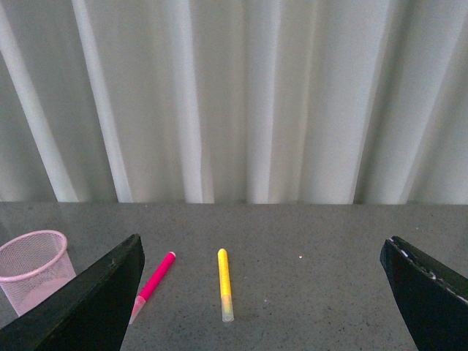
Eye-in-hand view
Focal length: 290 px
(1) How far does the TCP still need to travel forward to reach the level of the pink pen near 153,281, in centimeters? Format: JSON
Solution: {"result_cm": 22.8}
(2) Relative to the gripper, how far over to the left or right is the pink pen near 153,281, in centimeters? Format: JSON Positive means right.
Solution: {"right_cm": -13.1}
